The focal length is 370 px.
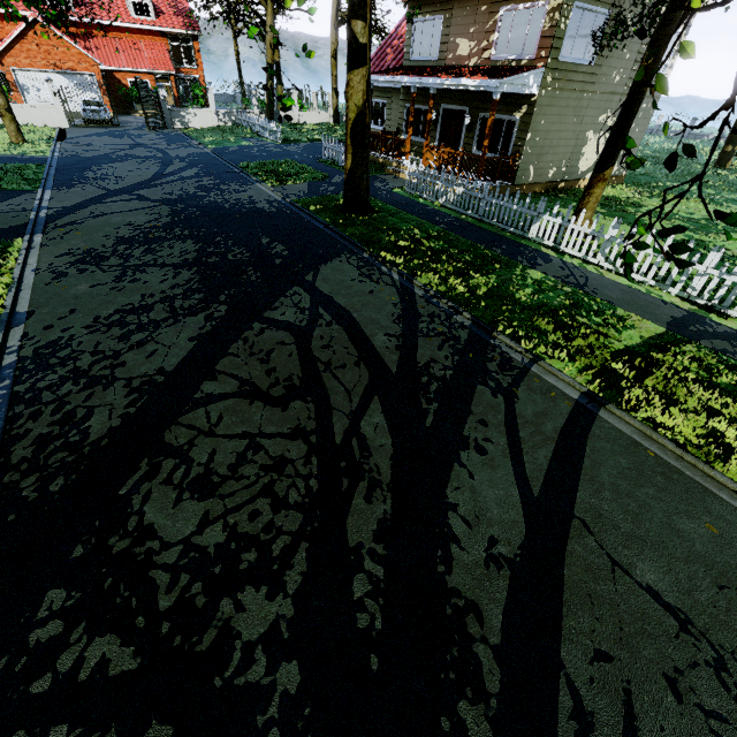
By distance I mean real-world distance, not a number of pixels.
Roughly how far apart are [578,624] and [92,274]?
9.38 meters

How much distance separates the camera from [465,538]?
3469 mm

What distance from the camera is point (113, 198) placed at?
11781 mm

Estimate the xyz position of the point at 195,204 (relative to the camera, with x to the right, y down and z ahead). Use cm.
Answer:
(-553, -523, 1175)

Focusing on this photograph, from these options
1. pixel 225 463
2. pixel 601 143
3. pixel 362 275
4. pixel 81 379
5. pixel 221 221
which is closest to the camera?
pixel 225 463

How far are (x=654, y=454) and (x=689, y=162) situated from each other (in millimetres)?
31727

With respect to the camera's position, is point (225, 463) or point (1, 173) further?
point (1, 173)

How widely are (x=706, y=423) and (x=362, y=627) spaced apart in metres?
5.13

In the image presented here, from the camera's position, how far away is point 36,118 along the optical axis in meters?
23.3

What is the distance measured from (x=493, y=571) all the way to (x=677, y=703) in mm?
1382

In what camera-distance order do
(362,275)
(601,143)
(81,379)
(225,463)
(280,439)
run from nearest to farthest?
(225,463), (280,439), (81,379), (362,275), (601,143)

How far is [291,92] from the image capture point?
98.3ft

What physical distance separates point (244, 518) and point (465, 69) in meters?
16.8

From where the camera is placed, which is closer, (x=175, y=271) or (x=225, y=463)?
(x=225, y=463)

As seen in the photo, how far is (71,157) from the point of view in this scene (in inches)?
657

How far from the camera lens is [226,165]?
17297 millimetres

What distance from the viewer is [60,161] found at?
15844mm

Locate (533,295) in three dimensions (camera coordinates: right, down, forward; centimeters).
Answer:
(339, -150, 757)

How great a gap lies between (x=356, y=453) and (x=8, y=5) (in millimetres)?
11931

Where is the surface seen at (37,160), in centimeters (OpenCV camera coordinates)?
(-1403, -881, 1562)

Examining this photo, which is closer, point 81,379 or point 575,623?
point 575,623

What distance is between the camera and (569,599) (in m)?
3.10

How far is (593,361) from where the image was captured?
5914 mm
